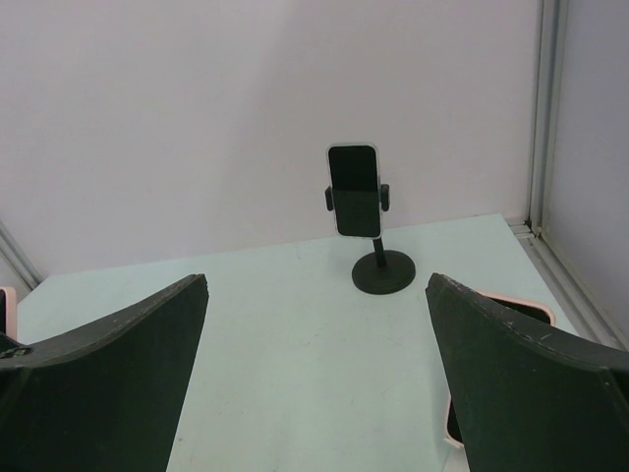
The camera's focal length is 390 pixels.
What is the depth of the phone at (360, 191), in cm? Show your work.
Real span ≈ 7.1 cm
Opposite edges: (332, 194), (380, 189)
Apparent span = √((380 - 332)² + (194 - 189)²) = 48 px
Depth = focal length · real span / apparent span = 390 · 7.1 / 48 = 57.7 cm
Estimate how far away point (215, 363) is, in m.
0.590
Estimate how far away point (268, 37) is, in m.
0.636
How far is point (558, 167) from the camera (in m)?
0.653
